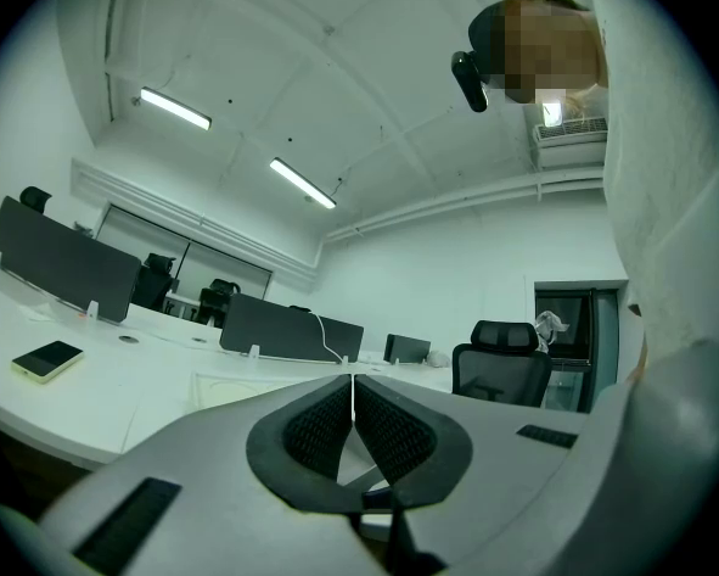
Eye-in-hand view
Distance, the surface at <447, 284> to the surface at <259, 258>? Give it in cm. Format: JSON
Answer:
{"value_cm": 334}
i need the depth for the surface at <389, 127>
Give it in cm. Format: JSON
Answer:
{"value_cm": 181}
Is it the surface at <487, 211> or the surface at <259, 258> that's closer to the camera? Format: JSON
Answer:
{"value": "surface at <487, 211>"}
What's the depth of the surface at <243, 242> in this frame? Give it in cm. Format: JSON
Answer:
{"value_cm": 298}
What distance is the surface at <302, 184> from the camera at? Give it in cm. Format: JSON
Answer:
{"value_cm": 241}
is the surface at <299, 201> behind the surface at <447, 284> depth-wise
Format: JSON
Answer:
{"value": true}
